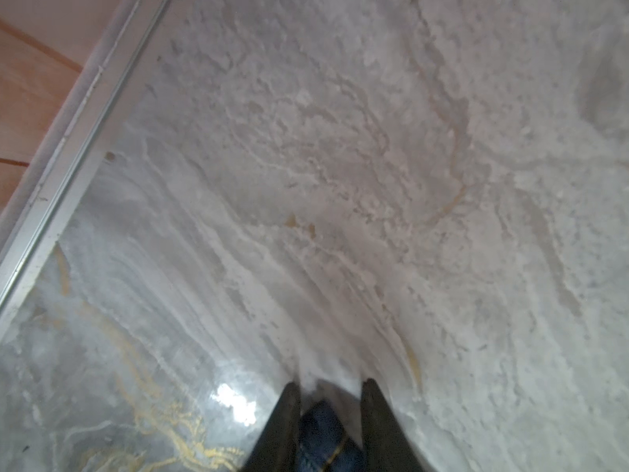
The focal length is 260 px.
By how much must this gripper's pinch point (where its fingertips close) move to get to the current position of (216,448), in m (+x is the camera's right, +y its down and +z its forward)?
(-0.042, 0.022, 0.005)

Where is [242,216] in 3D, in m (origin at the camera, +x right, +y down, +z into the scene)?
(-0.024, -0.006, 0.092)

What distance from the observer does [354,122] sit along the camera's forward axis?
86 mm

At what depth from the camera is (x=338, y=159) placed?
8.8 centimetres

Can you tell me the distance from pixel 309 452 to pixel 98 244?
0.326 ft

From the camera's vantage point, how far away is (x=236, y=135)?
90 mm

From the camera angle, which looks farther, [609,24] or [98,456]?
[98,456]

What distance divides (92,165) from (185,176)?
32mm

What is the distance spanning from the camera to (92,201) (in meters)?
0.096

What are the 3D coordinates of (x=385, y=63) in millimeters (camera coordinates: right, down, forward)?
(23, -51, 84)

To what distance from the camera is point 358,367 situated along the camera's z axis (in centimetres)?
9.2

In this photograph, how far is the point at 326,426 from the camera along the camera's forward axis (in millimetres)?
91

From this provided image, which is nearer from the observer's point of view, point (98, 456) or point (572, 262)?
point (572, 262)

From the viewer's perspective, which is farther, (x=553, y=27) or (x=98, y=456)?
(x=98, y=456)

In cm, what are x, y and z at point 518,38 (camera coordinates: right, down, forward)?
(6.3, -5.7, 7.9)

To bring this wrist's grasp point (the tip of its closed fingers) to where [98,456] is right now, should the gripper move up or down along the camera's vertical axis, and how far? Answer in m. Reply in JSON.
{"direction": "down", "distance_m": 0.027}

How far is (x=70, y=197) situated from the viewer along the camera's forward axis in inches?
3.80

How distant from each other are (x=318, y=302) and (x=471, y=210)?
5.9 centimetres

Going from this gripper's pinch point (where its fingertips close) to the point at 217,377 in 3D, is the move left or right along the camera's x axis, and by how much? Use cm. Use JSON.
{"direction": "left", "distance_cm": 4.0}

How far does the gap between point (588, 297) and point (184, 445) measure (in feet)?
0.499

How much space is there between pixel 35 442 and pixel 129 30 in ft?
0.477

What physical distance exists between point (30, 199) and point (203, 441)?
0.331 feet

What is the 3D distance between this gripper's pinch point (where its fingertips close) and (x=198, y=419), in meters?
0.050

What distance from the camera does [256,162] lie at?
90 millimetres

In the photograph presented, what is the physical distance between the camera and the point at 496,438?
9.0 centimetres
